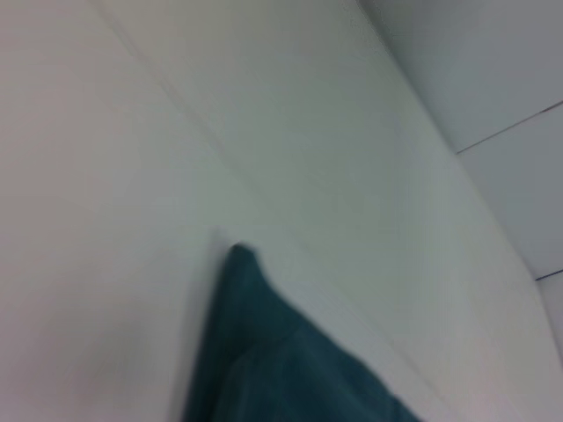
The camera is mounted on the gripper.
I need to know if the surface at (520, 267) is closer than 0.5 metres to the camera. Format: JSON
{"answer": false}
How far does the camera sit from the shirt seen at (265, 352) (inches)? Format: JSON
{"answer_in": 10.5}
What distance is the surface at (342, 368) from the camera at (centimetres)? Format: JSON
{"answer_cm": 33.0}
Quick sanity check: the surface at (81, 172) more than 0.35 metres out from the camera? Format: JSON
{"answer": false}
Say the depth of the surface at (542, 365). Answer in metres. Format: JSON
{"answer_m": 0.823}
